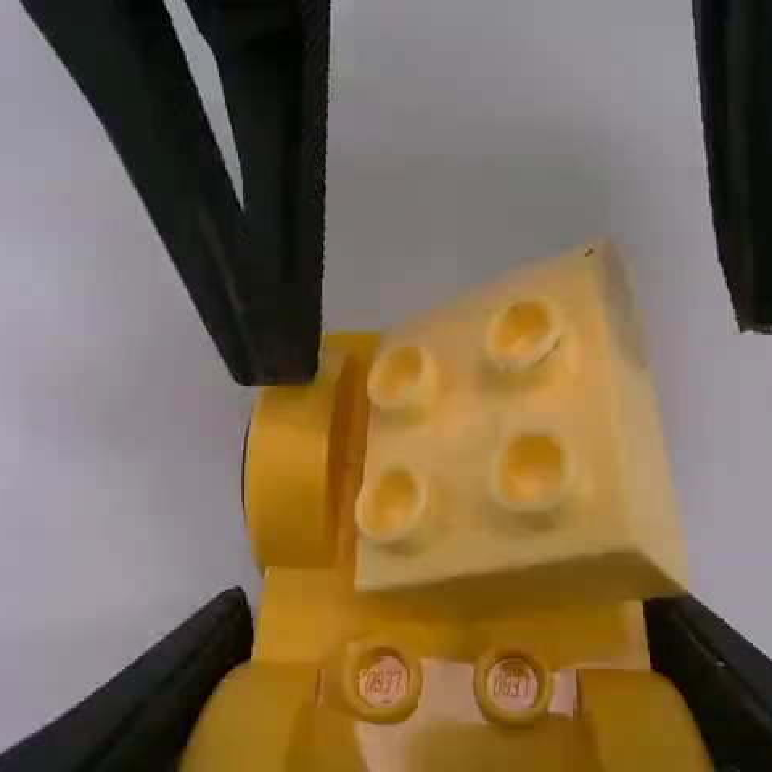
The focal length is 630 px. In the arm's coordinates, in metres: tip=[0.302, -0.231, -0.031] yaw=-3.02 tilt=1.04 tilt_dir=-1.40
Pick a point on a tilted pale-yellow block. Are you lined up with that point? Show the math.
Tilted pale-yellow block: pixel (464, 425)
Going straight down, the gripper lands at: (448, 619)
Error right in the picture ≈ 0.005 m
Error up in the picture ≈ 0.013 m
Picture right, in the arm's axes = (cos(yaw), sin(yaw)) = (cos(-3.02), sin(-3.02)) = (-0.993, -0.121)
Picture up, in the arm's axes = (-sin(yaw), cos(yaw)) = (0.121, -0.993)
Move = error right * picture right + error up * picture up = 0.005 * (-0.993, -0.121) + 0.013 * (0.121, -0.993) = (-0.003, -0.014) m
Goal = tip + move = (0.302, -0.231) + (-0.003, -0.014) = (0.299, -0.245) m
Distance to move = sqrt((-0.003)^2 + (-0.014)^2) = 0.014 m
Lined up (within 0.02 m)? 0.014 < 0.02, so yes
